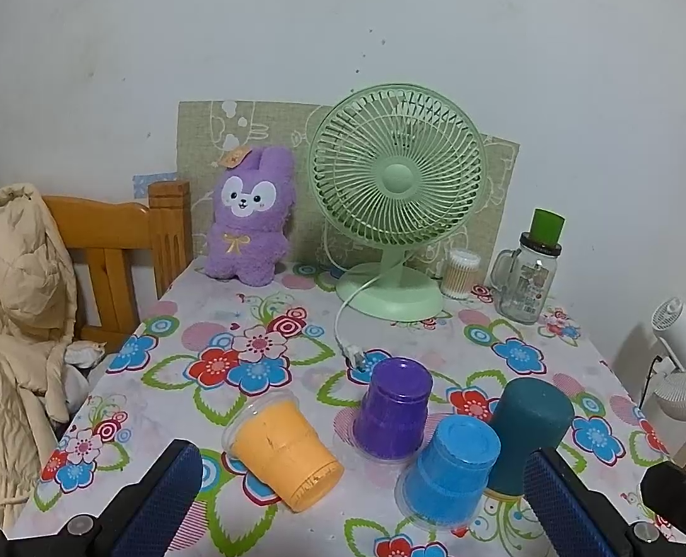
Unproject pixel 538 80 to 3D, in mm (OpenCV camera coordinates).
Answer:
(335, -365, 563)

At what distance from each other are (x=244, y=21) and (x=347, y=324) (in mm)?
531

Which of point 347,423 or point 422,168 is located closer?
point 347,423

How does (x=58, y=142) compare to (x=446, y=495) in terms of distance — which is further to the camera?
(x=58, y=142)

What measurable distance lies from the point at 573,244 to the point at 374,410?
610 mm

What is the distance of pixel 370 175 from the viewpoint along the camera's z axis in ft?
1.45

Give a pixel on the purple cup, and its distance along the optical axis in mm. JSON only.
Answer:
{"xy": [394, 409], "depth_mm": 302}

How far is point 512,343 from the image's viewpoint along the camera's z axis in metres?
0.54

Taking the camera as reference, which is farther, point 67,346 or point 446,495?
point 67,346

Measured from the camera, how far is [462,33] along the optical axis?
0.54m

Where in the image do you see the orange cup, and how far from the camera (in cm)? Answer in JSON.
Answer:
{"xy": [287, 453], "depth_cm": 26.2}

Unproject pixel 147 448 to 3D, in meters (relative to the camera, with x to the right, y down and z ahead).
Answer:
(-0.184, 0.151, 0.302)

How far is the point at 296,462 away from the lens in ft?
0.85

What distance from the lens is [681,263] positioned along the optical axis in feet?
2.26

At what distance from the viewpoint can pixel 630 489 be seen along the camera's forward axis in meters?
0.29

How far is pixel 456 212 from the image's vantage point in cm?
46.8

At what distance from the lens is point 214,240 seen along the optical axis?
59.8cm

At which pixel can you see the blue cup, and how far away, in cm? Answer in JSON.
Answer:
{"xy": [451, 472], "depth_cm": 24.3}

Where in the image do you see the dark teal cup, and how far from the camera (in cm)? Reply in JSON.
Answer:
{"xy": [529, 435], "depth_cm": 25.4}

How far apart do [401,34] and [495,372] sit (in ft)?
1.78

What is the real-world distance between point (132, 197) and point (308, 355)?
482mm
